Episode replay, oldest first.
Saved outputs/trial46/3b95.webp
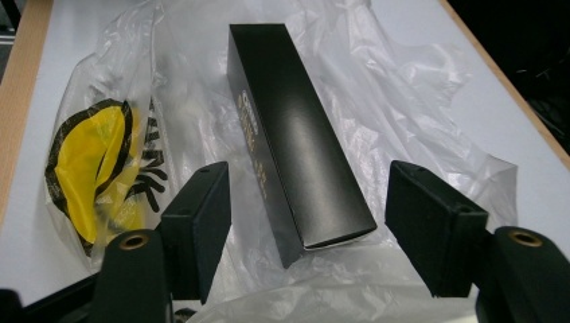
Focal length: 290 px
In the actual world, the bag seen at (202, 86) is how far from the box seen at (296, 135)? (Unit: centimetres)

10.2

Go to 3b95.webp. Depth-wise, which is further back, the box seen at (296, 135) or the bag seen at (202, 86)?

bag

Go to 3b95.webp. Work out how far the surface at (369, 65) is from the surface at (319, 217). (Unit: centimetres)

16.3

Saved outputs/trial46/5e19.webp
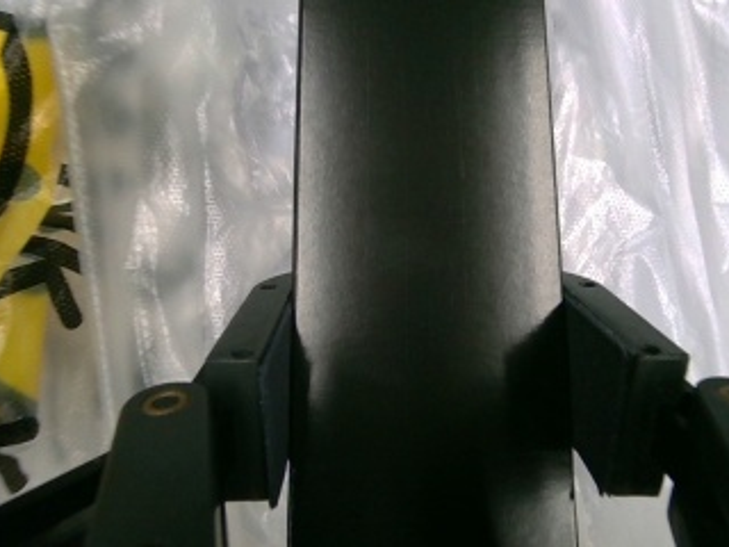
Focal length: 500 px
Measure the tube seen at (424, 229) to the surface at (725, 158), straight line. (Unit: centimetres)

11.6

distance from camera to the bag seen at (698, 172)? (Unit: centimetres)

14.5

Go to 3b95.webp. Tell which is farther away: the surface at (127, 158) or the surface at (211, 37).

surface at (211, 37)

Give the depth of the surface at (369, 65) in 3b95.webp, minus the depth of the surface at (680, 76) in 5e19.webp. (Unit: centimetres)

10.9

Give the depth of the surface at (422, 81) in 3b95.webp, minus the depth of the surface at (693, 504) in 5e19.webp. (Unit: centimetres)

19.3

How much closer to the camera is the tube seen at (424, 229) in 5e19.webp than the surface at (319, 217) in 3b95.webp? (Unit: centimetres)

8.0

